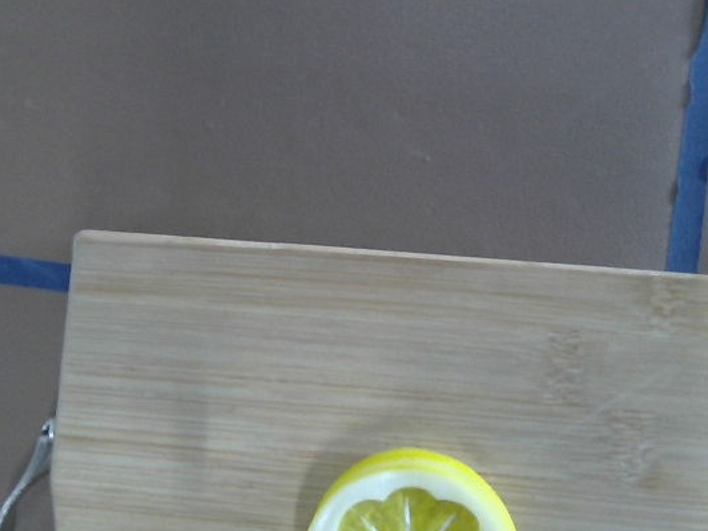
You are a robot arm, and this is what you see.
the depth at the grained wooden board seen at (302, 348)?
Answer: about 19.2 cm
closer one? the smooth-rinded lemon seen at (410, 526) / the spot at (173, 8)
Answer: the smooth-rinded lemon seen at (410, 526)
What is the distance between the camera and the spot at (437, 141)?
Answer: about 21.2 cm
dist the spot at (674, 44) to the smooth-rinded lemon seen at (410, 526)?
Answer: about 17.8 cm
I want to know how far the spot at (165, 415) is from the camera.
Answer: about 19.1 cm
